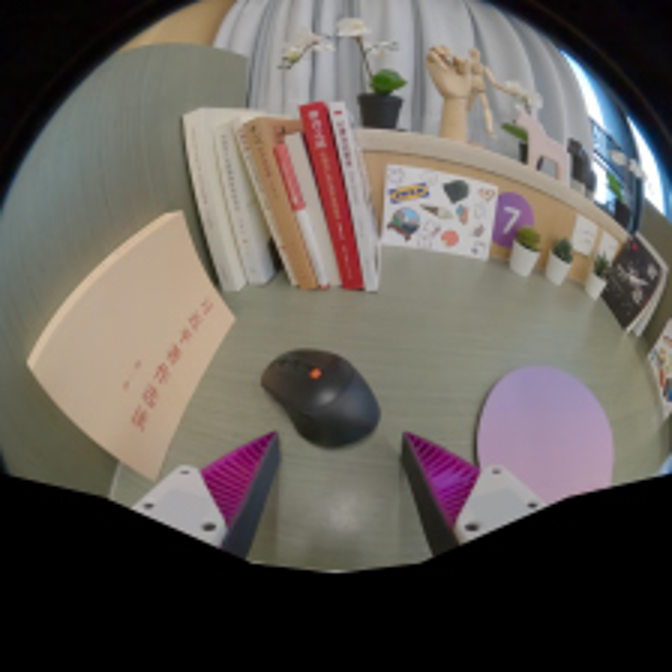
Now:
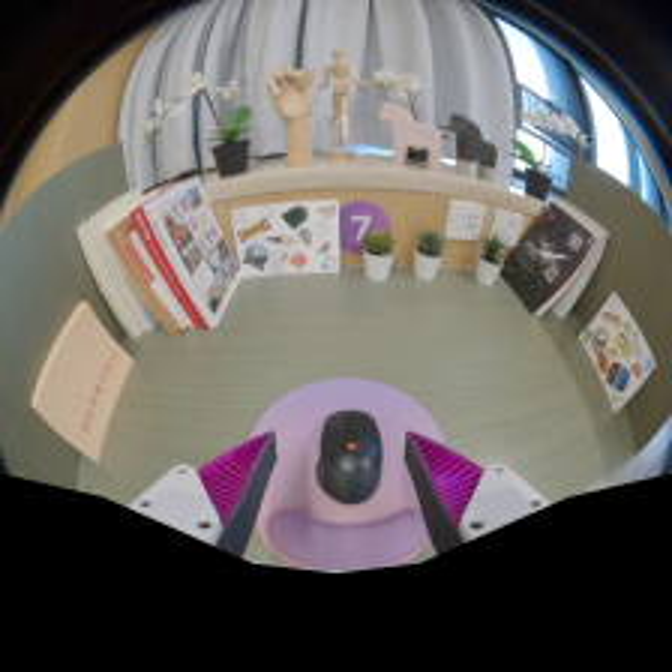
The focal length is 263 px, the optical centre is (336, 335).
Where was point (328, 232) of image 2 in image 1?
[484, 216]
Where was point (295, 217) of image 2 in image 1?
[456, 191]
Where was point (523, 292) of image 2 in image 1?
[617, 309]
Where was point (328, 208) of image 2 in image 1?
[488, 192]
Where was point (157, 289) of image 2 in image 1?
[305, 221]
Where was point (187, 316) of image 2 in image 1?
[337, 268]
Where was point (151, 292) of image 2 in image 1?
[294, 223]
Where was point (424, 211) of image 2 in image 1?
[559, 218]
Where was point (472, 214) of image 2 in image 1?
[588, 231]
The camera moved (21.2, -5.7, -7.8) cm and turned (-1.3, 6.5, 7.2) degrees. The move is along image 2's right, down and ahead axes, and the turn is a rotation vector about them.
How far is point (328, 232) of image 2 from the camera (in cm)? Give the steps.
Same point in image 1: (484, 216)
Lens distortion: too large to triangulate
Depth by eye ≈ 48.6 cm
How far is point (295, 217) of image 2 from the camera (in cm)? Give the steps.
Same point in image 1: (456, 191)
Lens distortion: too large to triangulate
Depth by eye ≈ 46.5 cm
